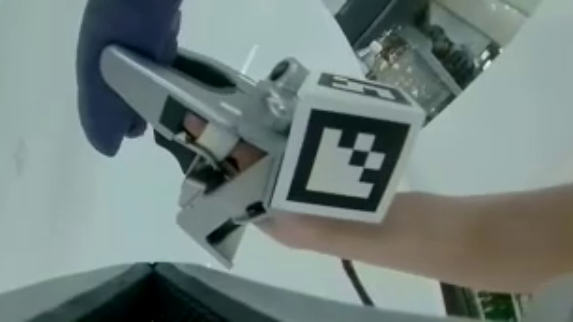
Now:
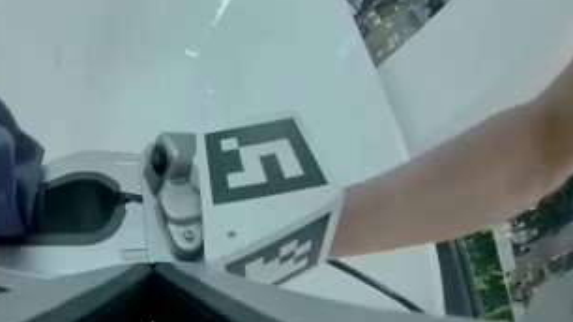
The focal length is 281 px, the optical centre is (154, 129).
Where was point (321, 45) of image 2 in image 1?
hidden
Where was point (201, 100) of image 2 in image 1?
hidden
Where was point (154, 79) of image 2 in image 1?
[141, 152]
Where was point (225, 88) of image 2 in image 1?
hidden
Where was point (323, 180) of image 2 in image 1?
moved
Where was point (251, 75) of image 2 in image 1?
hidden
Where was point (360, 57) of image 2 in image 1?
hidden
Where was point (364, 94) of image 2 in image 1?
hidden
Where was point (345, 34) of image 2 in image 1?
hidden
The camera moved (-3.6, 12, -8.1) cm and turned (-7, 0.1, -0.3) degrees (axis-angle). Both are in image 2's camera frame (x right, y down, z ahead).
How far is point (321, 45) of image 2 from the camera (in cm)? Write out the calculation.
Same point in image 1: hidden, so can't triangulate
Depth: about 61.0 cm
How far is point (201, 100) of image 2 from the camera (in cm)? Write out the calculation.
Same point in image 1: hidden, so can't triangulate
Depth: about 85.0 cm
